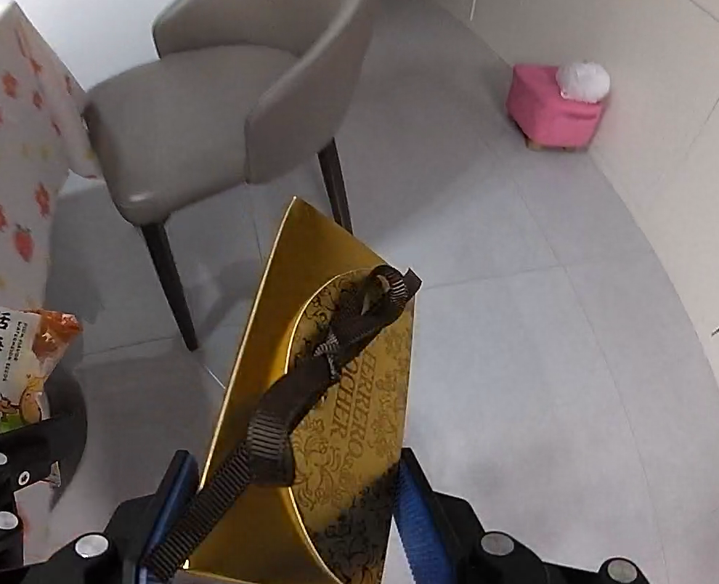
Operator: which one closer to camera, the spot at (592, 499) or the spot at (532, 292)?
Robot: The spot at (592, 499).
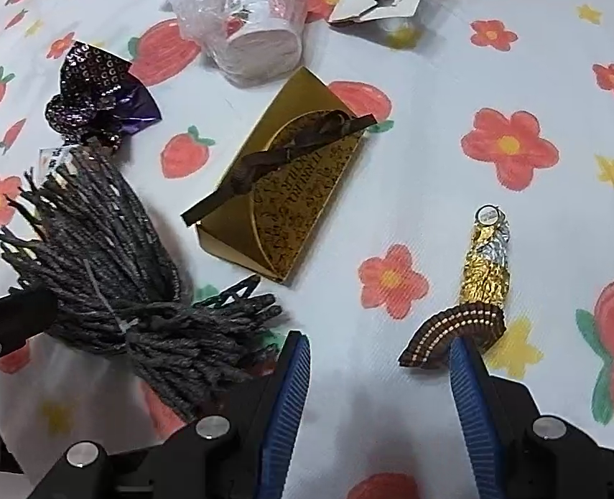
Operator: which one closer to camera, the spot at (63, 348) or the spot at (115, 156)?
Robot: The spot at (63, 348).
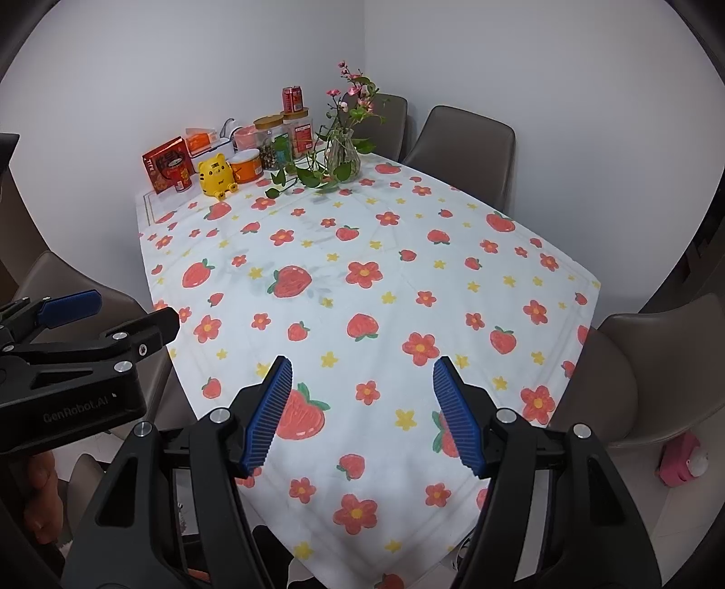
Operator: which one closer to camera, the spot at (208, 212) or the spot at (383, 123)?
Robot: The spot at (208, 212).
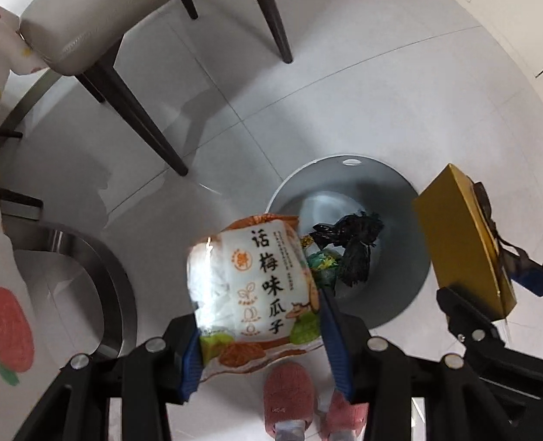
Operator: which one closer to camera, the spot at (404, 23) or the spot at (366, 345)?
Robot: The spot at (366, 345).
